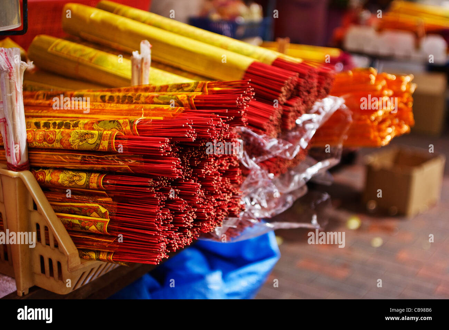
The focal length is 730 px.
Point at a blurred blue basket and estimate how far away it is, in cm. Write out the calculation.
Location: (230, 27)
Endpoints: (188, 22), (264, 30)
Size in the image = √((264 - 188)² + (30 - 22)²) = 76 px
Actual size ≈ 21.8 cm
Depth = focal length × actual size / size in the image = 730 × 21.8 / 76 = 209.4 cm
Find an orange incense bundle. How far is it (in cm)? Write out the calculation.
Location: (370, 108)
Endpoints: (314, 141), (414, 84)
Size in the image = √((414 - 314)² + (141 - 84)²) = 115 px
Actual size ≈ 20.3 cm
Depth = focal length × actual size / size in the image = 730 × 20.3 / 115 = 128.9 cm
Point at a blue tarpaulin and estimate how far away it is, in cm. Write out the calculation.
Location: (209, 272)
Endpoints: (111, 298), (279, 254)
Size in the image = √((279 - 111)² + (298 - 254)²) = 174 px
Actual size ≈ 32.0 cm
Depth = focal length × actual size / size in the image = 730 × 32.0 / 174 = 134.3 cm
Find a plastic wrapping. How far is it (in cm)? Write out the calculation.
Location: (284, 183)
Endpoints: (232, 240), (337, 97)
Size in the image = √((337 - 232)² + (240 - 97)²) = 177 px
Actual size ≈ 28.7 cm
Depth = focal length × actual size / size in the image = 730 × 28.7 / 177 = 118.4 cm
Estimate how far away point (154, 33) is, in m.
1.224
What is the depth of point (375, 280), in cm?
191.1
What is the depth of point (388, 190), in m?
2.388
